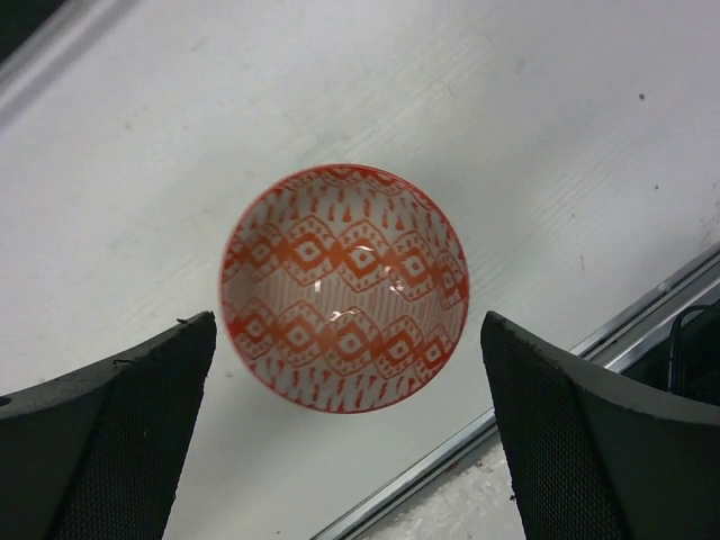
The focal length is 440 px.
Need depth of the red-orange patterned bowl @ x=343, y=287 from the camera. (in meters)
0.245 meters

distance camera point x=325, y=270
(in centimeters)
24.3 centimeters

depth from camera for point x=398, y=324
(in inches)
9.6 inches

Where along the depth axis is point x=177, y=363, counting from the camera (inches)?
4.6 inches

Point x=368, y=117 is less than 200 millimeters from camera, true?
no

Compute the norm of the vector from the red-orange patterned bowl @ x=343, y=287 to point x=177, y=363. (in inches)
5.3 inches

